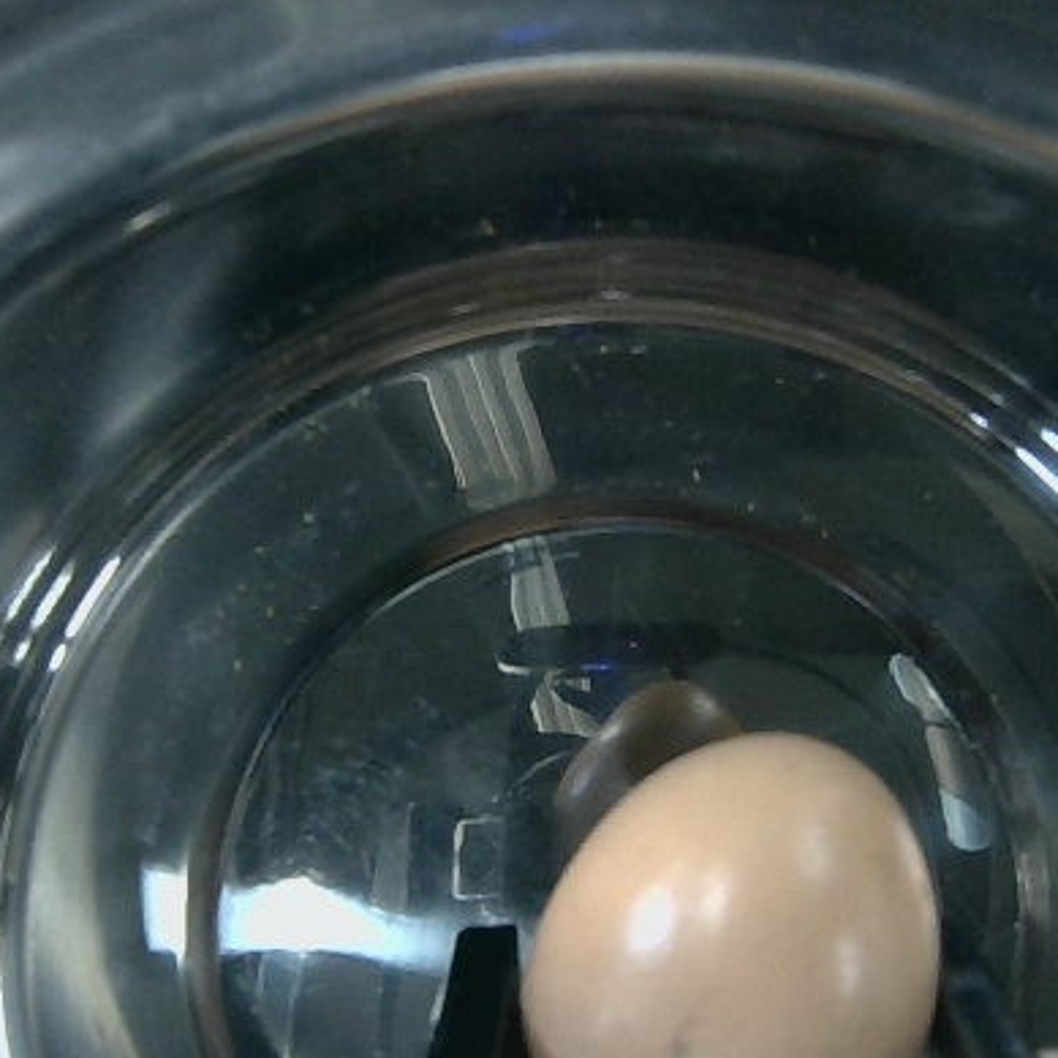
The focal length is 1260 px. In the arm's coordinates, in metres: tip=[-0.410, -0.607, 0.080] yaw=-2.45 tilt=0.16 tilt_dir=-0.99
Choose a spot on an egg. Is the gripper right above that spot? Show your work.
Egg: pixel (730, 983)
Going straight down, the gripper lands at: (705, 997)
Error right in the picture: about -0.001 m
Error up in the picture: about 0.013 m
Picture right, in the arm's axes = (cos(yaw), sin(yaw)) = (cos(-2.45), sin(-2.45)) = (-0.770, -0.638)
Picture up, in the arm's axes = (-sin(yaw), cos(yaw)) = (0.638, -0.770)
Move = error right * picture right + error up * picture up = -0.001 * (-0.770, -0.638) + 0.013 * (0.638, -0.770) = (0.009, -0.009) m
New position = tip + move = (-0.410, -0.607) + (0.009, -0.009) = (-0.401, -0.616) m
Length of the move = sqrt(0.009^2 + (-0.009)^2) = 0.013 m
Lined up (within 0.02 m)? 0.013 < 0.02, so yes
